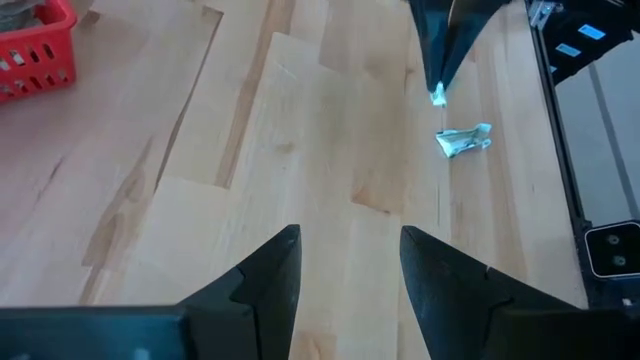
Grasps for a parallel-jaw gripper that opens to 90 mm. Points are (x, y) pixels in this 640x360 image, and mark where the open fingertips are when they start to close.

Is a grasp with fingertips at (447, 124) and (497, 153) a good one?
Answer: No

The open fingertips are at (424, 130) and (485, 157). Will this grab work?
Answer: No

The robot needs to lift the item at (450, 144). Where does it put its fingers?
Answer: [[454, 122], [472, 162]]

